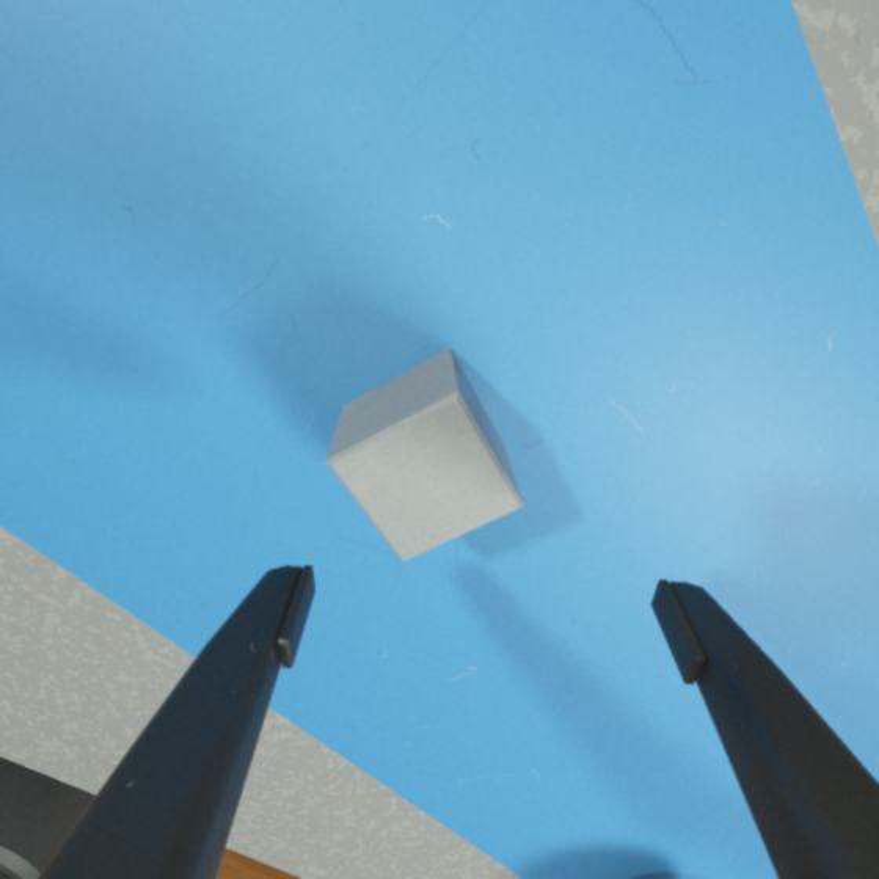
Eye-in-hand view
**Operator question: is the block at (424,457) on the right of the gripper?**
No.

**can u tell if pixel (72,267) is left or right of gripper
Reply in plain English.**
To grasp pixel (72,267), the jaws have to slide left.

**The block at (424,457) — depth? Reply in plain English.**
The block at (424,457) appears at a camera distance of 108 mm.

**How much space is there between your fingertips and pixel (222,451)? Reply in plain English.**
The gap between the jaw tips and pixel (222,451) is about 84 mm.

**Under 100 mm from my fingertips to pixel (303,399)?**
Yes.

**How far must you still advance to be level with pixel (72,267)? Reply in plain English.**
The forward offset of pixel (72,267) from the gripper's fingertips along the gripper's axis is 48 mm.

